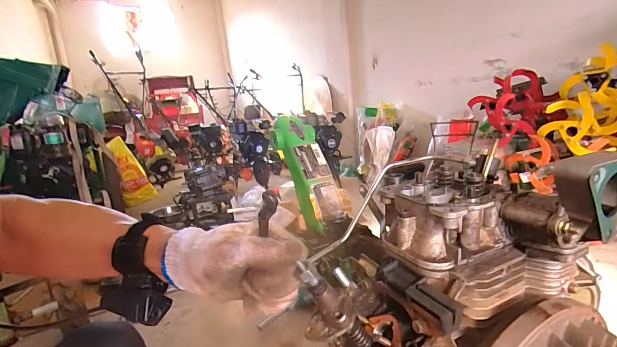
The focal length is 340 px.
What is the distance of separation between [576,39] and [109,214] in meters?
2.623

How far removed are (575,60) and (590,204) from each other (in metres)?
2.365

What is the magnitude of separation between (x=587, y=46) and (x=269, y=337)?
7.686 ft

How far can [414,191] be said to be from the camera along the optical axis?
395 millimetres

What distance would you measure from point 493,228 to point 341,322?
0.577ft

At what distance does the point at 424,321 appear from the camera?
0.305 metres

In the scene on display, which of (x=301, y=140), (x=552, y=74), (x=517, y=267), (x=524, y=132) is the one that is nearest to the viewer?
(x=517, y=267)

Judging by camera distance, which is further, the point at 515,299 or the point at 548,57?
the point at 548,57

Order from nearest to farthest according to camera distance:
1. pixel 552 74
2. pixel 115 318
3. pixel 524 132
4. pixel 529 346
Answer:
pixel 529 346 → pixel 115 318 → pixel 524 132 → pixel 552 74

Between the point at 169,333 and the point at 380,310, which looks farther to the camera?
the point at 169,333

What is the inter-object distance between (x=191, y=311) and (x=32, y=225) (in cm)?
131.0

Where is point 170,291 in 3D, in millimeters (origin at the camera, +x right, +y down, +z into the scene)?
(-665, 570, 1651)

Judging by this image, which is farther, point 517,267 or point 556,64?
point 556,64

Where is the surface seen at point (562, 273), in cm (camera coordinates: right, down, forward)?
(28.6, 11.2, 38.6)

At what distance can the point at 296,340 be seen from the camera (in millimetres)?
1302

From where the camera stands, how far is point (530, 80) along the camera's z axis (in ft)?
6.914

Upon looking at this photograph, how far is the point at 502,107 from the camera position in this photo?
2.019 metres

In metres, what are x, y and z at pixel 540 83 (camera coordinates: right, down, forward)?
(1.484, -0.577, 2.194)

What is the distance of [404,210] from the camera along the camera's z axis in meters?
0.353

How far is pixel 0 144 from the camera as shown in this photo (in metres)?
2.194

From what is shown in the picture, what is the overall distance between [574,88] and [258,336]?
194.8cm

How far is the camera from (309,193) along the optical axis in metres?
0.688

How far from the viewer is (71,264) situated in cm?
39.0
